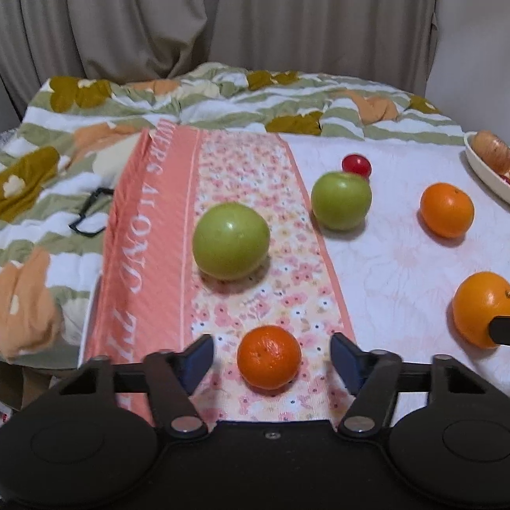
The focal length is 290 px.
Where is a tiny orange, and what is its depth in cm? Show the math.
Pixel: (268, 353)
Endpoints: (237, 349), (299, 365)
Apparent span = sqrt((299 - 237)^2 + (365 - 349)^2) = 64 px
Physical span ≈ 3.6 cm
Depth = focal length * physical span / apparent span = 290 * 3.6 / 64 = 16.3 cm
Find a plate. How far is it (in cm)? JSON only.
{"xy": [486, 174], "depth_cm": 30.0}
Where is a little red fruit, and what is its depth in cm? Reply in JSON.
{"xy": [355, 163], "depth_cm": 28.1}
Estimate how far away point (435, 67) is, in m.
1.009
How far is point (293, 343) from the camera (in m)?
0.163
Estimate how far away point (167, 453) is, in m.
0.051
